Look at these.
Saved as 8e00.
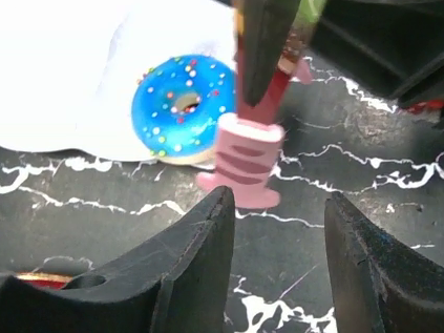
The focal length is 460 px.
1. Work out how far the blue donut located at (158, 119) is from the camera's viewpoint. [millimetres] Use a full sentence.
In camera coordinates, the blue donut located at (158, 119) has a depth of 256 millimetres.
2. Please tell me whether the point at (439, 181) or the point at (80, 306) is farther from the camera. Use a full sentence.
For the point at (439, 181) versus the point at (80, 306), the deeper object is the point at (439, 181).
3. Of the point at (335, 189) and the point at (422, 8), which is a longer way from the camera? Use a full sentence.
In this photo, of the point at (335, 189) and the point at (422, 8), the more distant one is the point at (335, 189).
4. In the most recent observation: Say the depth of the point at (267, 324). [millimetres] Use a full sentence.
The z-distance from the camera to the point at (267, 324) is 288 millimetres.
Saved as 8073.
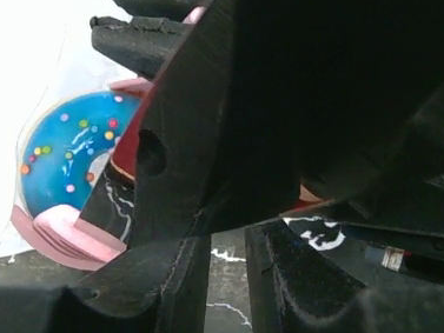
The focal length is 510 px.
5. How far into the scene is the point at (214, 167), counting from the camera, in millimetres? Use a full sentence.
Seen from the camera, the point at (214, 167) lies at a depth of 89 millimetres.
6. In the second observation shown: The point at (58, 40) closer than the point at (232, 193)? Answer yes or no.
No.
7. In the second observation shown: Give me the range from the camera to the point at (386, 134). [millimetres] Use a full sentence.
From the lens, the point at (386, 134) is about 75 millimetres away.
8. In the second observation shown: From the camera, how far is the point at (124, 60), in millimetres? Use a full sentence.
The estimated depth of the point at (124, 60) from the camera is 120 millimetres.
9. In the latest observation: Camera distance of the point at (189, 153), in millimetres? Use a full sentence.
Relative to the camera, the point at (189, 153) sits at a depth of 89 millimetres.
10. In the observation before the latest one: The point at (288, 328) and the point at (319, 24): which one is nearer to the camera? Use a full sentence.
Comparing the point at (288, 328) with the point at (319, 24), the nearer to the camera is the point at (319, 24).
